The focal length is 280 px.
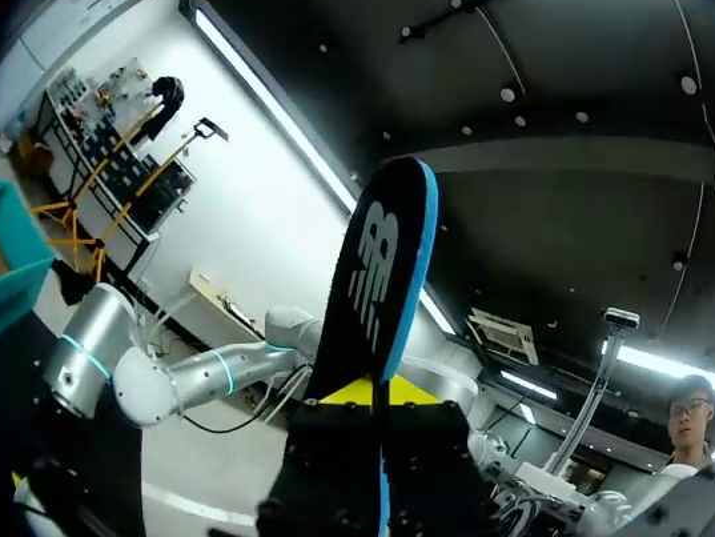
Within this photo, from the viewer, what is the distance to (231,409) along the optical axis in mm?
2311

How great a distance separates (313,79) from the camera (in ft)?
8.307

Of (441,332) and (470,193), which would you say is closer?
(470,193)

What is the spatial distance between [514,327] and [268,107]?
384.5 centimetres

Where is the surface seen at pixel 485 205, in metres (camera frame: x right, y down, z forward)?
(1.382, -0.692, 2.781)

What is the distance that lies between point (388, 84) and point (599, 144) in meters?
2.003

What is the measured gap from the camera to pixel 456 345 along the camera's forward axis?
4513mm

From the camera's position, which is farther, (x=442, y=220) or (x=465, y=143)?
(x=442, y=220)

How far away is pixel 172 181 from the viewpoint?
2.074 metres

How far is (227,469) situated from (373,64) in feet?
11.758

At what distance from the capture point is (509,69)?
1387 mm

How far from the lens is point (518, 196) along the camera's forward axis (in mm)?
2323

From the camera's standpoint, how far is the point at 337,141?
2.908m

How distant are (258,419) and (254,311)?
1215mm

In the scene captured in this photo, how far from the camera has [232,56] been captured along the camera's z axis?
6.949 ft

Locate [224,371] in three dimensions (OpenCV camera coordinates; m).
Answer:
(-0.264, 0.198, 0.479)

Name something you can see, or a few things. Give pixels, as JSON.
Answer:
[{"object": "insole", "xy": [377, 281]}]

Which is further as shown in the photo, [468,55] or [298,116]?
[298,116]
